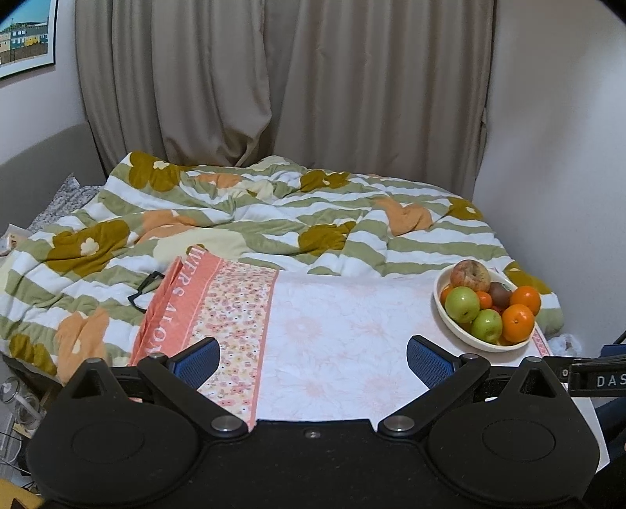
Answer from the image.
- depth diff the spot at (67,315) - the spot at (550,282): -22.7 centimetres.
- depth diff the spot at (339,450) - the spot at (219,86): -104.1 centimetres.
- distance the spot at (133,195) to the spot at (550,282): 163.9 centimetres.
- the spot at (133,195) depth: 96.3 centimetres.
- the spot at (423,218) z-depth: 103.9 centimetres.
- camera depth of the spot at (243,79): 109.0 centimetres.
